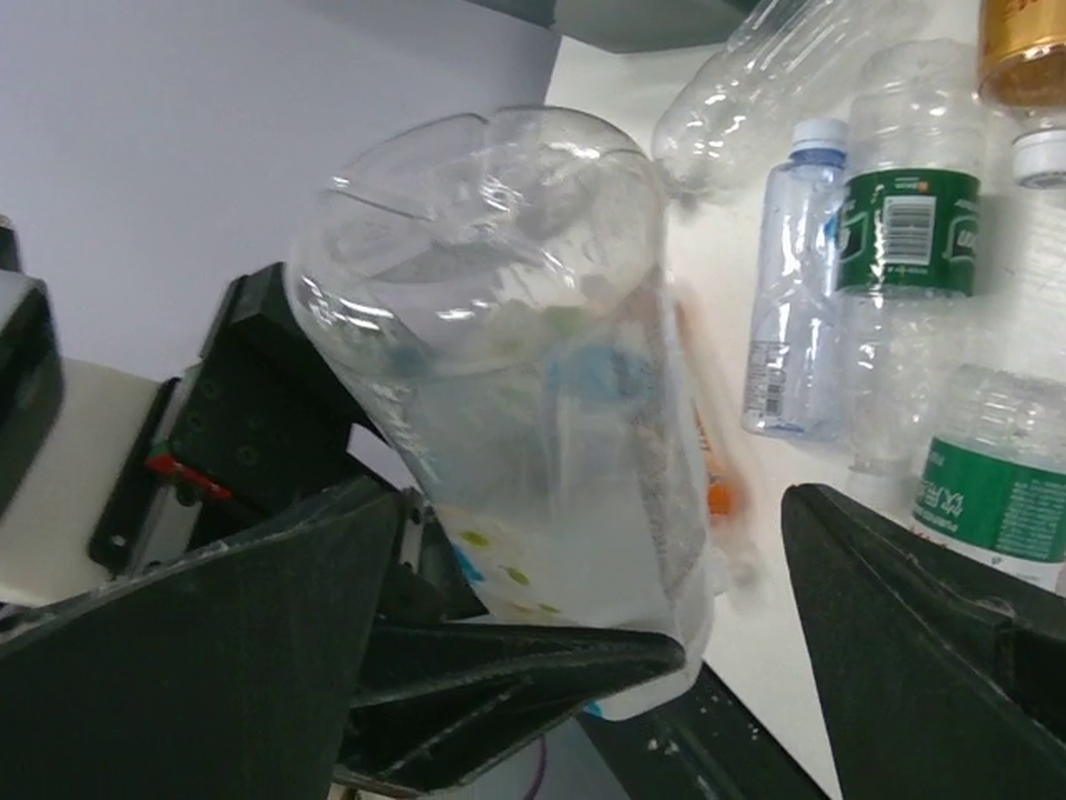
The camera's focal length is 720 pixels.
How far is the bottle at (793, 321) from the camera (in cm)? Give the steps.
Actual size ~ 17.8 cm
Edge pixels: (789, 438), (801, 124)
Size in the image = sqrt((801 - 789)**2 + (438 - 124)**2) = 314 px
Distance = focal length * actual size / size in the image = 720 * 17.8 / 314 = 40.8 cm
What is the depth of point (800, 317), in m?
0.391
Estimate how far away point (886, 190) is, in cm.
33.7
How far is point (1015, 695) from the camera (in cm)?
6.6
